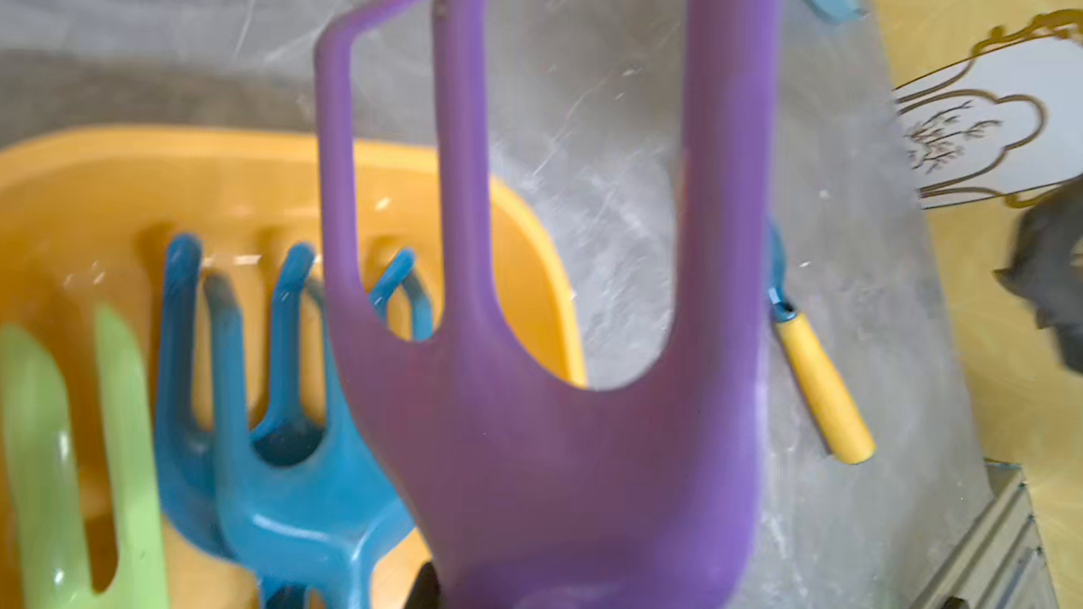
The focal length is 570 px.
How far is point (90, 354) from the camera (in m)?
0.162
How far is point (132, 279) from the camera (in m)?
0.171
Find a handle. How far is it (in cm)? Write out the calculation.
Position in the image: (827, 396)
Opposite edges: (790, 320), (861, 462)
Apparent size = sqrt((861 - 790)^2 + (462 - 320)^2) = 159 px
Real size ≈ 9.9 cm
Distance = focal length * real size / apparent size = 570 * 9.9 / 159 = 35.5 cm
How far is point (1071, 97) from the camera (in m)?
0.499
